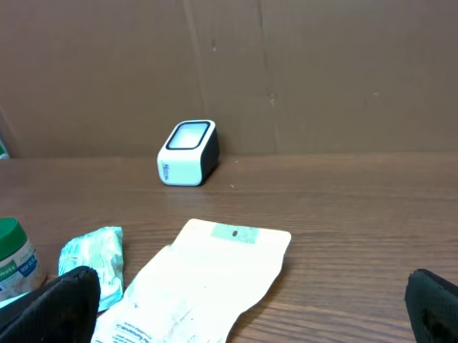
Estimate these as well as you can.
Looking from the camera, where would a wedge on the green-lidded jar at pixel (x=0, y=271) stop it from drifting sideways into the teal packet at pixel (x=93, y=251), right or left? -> Right.
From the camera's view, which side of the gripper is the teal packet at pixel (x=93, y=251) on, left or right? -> Left.
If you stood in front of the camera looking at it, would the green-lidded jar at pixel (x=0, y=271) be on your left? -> No.
